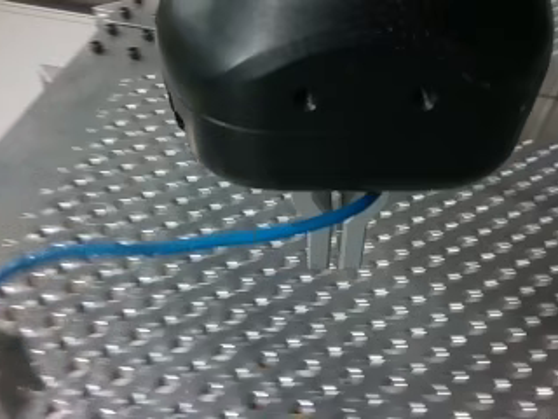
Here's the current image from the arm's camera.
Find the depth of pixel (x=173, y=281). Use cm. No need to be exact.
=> approx. 27 centimeters
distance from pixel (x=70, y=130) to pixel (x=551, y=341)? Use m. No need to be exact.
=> approx. 0.31 meters
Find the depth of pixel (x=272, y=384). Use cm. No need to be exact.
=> approx. 23 centimeters
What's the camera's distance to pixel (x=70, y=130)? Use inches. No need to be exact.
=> approx. 14 inches
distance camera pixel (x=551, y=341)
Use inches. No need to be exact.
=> approx. 10 inches
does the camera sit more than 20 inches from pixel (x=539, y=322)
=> no
